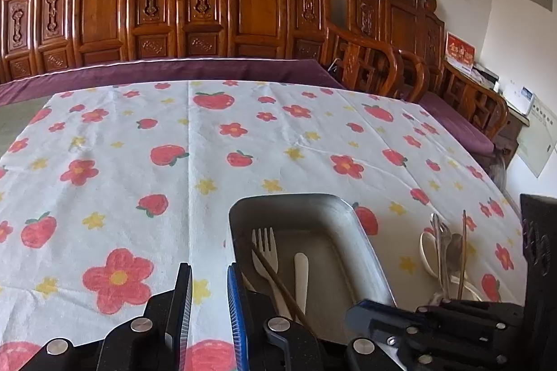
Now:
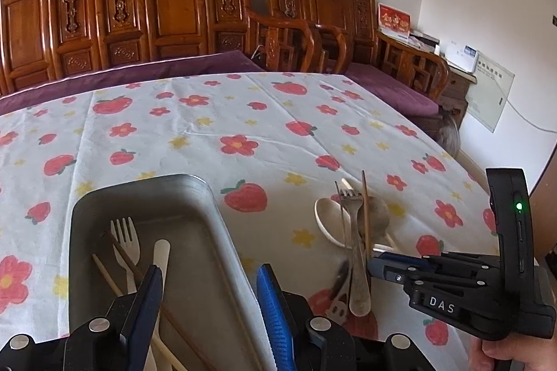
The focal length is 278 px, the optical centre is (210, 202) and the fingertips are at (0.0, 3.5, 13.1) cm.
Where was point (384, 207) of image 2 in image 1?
[463, 246]
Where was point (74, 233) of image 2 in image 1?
[233, 240]
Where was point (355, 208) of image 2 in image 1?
[446, 244]
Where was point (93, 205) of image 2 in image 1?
[243, 211]
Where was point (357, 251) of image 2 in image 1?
[445, 283]
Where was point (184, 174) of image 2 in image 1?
[331, 195]
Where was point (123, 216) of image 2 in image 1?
[265, 226]
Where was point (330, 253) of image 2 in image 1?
[425, 281]
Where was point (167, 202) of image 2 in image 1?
[304, 217]
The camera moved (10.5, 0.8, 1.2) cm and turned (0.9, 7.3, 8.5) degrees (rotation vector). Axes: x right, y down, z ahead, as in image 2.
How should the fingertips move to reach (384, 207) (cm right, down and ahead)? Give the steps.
In image 1: (463, 246)
Lens distortion: too large to triangulate
Estimated depth: about 28.2 cm
Right of the camera: about 20.5 cm
Down from the camera: about 0.5 cm
From the fingertips = (right, down, depth) - fingertips = (20.5, 0.5, 28.2) - (0.0, 3.5, 13.1) = (20.5, -3.0, 15.1) cm
Would closing now pinch that exact spot? no
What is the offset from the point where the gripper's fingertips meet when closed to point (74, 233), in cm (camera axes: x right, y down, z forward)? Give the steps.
In image 1: (233, 240)
Lens distortion: too large to triangulate
Estimated depth: about 20.6 cm
Right of the camera: about -11.1 cm
Down from the camera: about 2.5 cm
From the fingertips = (right, down, depth) - fingertips = (-11.1, 2.5, 20.6) - (0.0, 3.5, 13.1) = (-11.1, -1.0, 7.5) cm
Would closing now pinch that exact spot? no
